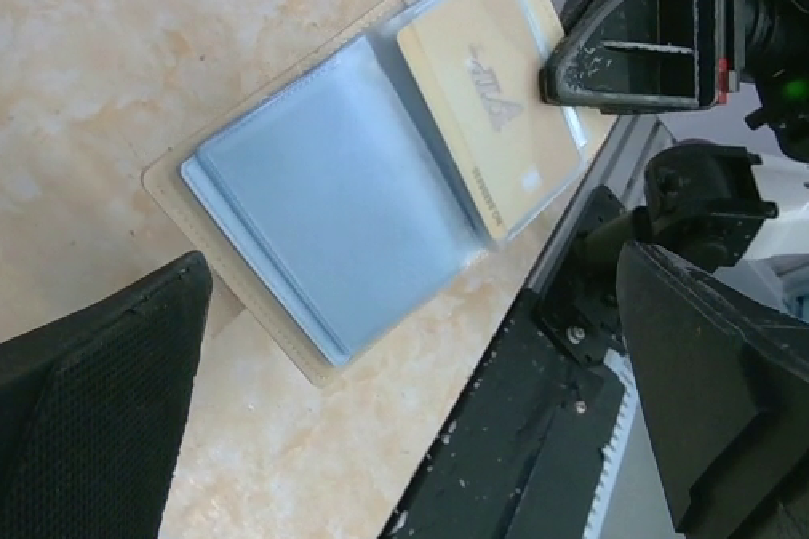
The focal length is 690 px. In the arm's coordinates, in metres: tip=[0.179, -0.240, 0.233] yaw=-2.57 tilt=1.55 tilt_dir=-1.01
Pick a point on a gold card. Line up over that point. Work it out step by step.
Gold card: at (470, 51)
Spot straight below the gripper: (111, 481)
Error right in the image ≈ 0.033 m
Error up in the image ≈ 0.105 m
Image right, in the arm's axes = (cos(yaw), sin(yaw)) = (cos(-2.57), sin(-2.57)) = (-0.841, -0.541)
Image up, in the arm's axes = (-sin(yaw), cos(yaw)) = (0.541, -0.841)
Move = error right × image right + error up × image up = 0.033 × (-0.841, -0.541) + 0.105 × (0.541, -0.841) = (0.029, -0.106) m
New position = tip + move = (0.179, -0.240) + (0.029, -0.106) = (0.208, -0.346) m
Distance to move = √(0.029² + (-0.106)²) = 0.110 m
Lined up before the move (within 0.02 m)? 0.110 ≥ 0.02, so no
